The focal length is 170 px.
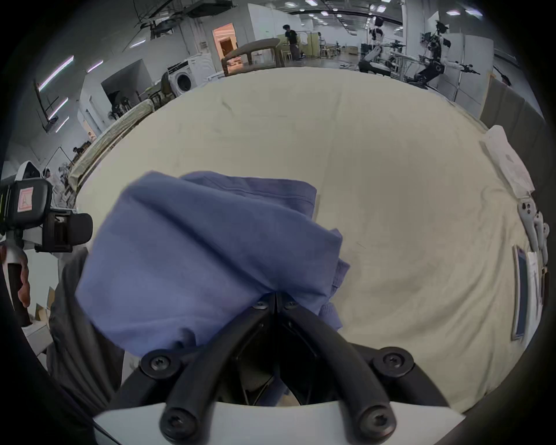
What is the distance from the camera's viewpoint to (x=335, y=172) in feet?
0.533

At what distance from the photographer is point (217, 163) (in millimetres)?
194

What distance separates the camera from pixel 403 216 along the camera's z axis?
12.7 centimetres

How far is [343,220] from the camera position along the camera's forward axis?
5.23 inches

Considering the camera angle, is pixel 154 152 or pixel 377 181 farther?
pixel 154 152

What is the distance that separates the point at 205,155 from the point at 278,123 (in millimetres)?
120

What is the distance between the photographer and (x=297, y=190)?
0.146m

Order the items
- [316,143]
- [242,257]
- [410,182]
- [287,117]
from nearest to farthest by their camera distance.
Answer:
[242,257], [410,182], [316,143], [287,117]

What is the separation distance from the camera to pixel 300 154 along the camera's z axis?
182 mm

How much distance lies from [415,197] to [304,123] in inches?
7.26

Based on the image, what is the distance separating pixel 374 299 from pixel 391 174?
136mm

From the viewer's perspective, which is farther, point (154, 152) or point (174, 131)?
point (174, 131)

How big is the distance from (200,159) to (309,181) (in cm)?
15.7

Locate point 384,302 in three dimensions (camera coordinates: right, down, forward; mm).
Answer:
(81, 60, 98)

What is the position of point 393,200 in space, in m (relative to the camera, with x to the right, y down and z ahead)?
(0.115, -0.022, 0.137)

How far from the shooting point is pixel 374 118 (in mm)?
220

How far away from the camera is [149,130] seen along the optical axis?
0.369 meters

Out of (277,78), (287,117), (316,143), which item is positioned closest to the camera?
(316,143)

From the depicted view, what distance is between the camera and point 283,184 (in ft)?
0.492

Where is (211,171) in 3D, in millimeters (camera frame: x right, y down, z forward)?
(-83, -63, 188)

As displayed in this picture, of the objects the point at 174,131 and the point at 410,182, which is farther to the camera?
the point at 174,131

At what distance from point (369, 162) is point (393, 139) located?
0.088 m

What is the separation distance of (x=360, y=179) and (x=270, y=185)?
3.68 inches
